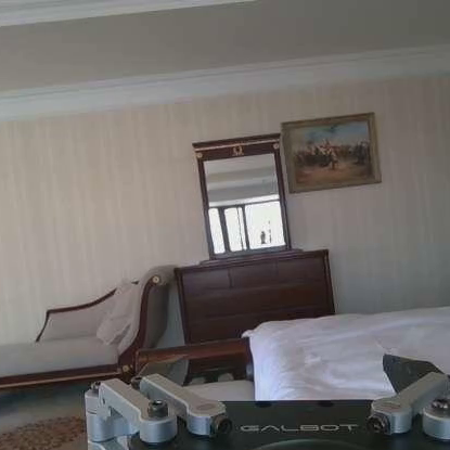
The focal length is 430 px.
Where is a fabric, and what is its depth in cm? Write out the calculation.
Position in the image: (113, 328)
Opposite edges: (105, 344), (134, 284)
Size in pixels = sqrt((134 - 105)^2 + (344 - 284)^2) = 67 px
Real size: about 47.7 cm
Depth = focal length * real size / size in pixels = 430 * 47.7 / 67 = 306.1 cm
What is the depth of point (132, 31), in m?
2.84
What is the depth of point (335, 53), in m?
3.57
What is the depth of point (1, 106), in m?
3.55
